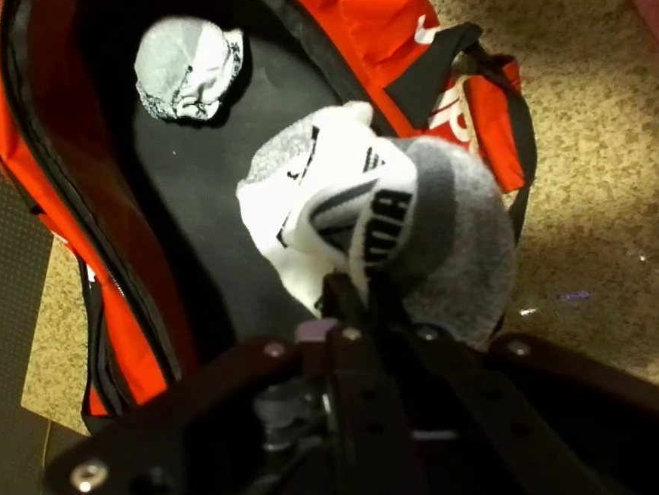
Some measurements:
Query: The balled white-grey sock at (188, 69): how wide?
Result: ~8.6 cm
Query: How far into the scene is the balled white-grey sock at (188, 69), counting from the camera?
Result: ~44.4 cm
